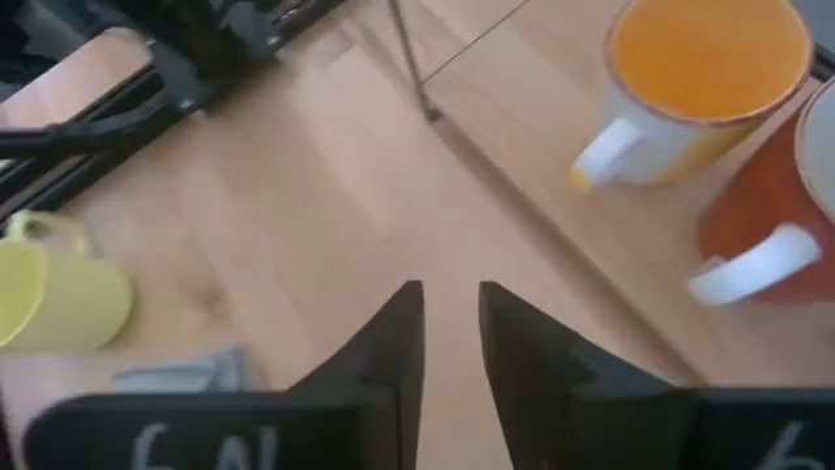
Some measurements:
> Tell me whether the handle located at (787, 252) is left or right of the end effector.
right
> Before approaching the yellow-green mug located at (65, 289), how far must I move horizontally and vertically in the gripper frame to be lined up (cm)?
left: 28.1 cm, down: 9.6 cm
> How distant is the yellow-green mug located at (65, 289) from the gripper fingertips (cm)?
35.3 cm
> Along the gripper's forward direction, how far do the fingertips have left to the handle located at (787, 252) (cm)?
5.7 cm
